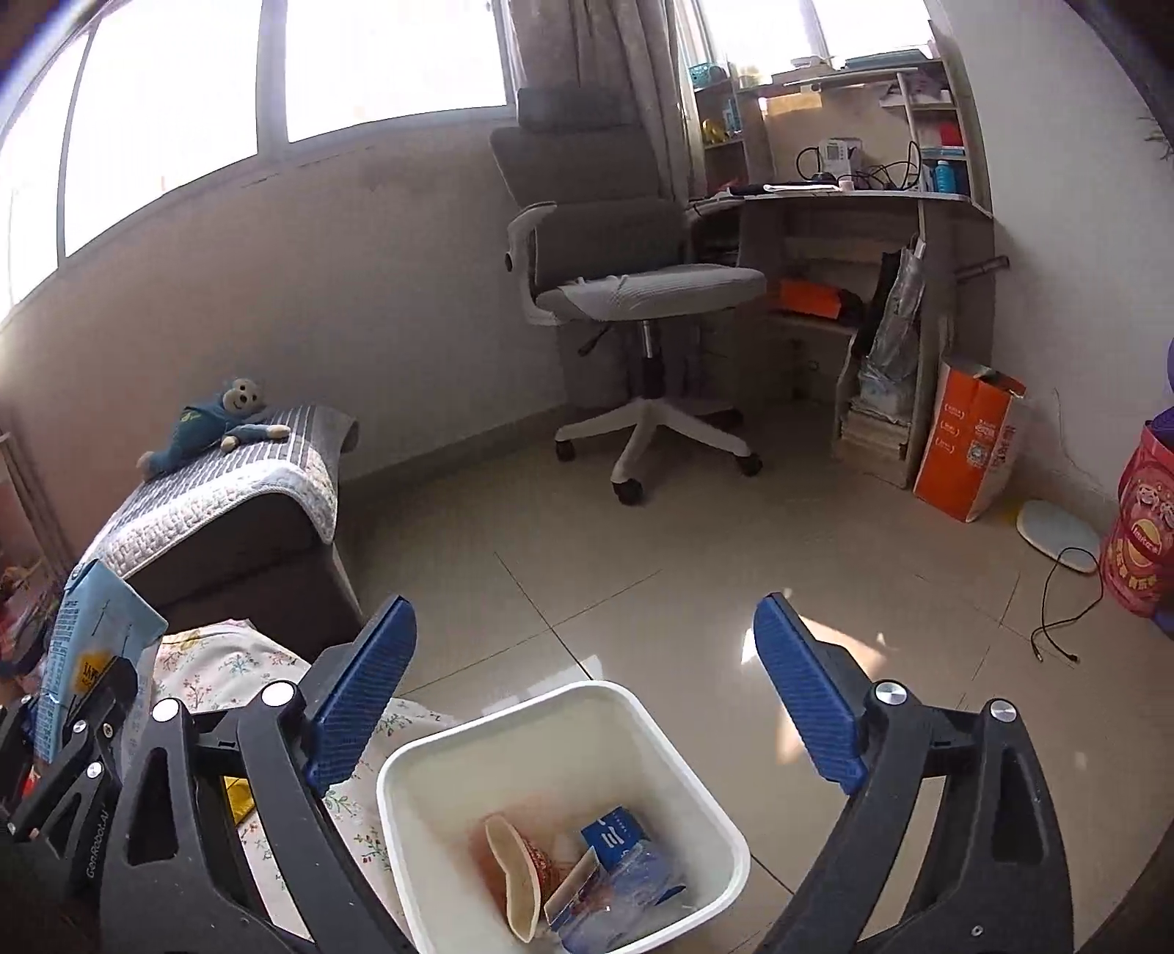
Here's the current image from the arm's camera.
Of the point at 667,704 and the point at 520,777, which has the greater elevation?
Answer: the point at 520,777
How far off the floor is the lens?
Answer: 0.571 meters
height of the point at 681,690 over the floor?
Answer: 0.000 meters
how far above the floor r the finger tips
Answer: 0.476 meters
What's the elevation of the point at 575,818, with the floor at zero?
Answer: 0.068 meters
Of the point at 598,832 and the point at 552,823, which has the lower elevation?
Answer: the point at 598,832
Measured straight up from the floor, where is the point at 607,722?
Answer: 0.230 meters
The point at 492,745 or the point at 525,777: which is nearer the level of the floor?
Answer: the point at 525,777
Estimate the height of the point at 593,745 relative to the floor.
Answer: 0.196 meters
